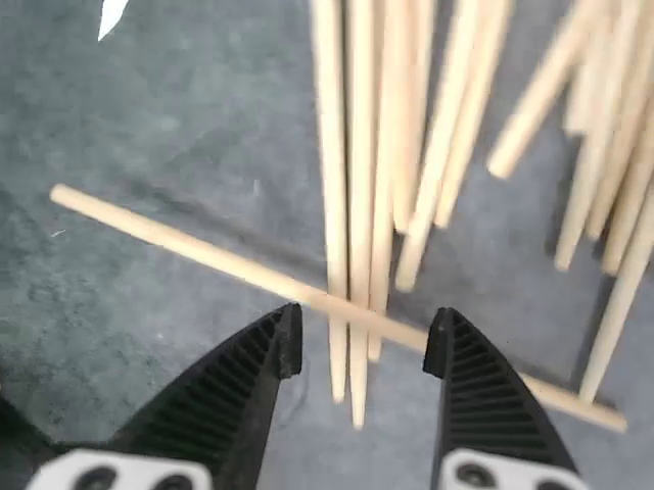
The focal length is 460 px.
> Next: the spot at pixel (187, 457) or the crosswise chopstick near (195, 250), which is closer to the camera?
spot at pixel (187, 457)
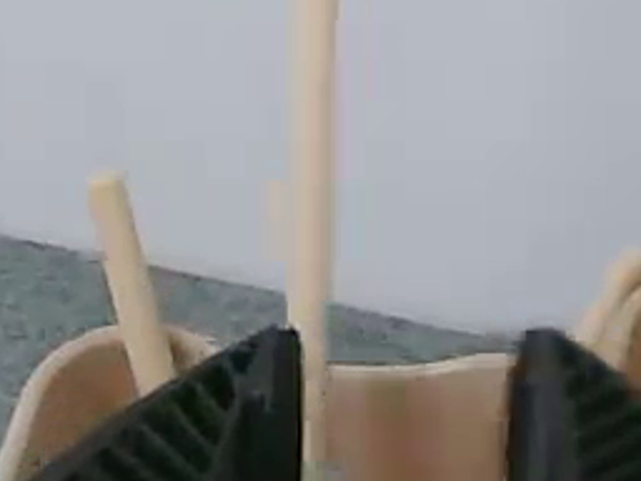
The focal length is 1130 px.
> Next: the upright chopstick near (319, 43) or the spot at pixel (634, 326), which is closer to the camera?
spot at pixel (634, 326)
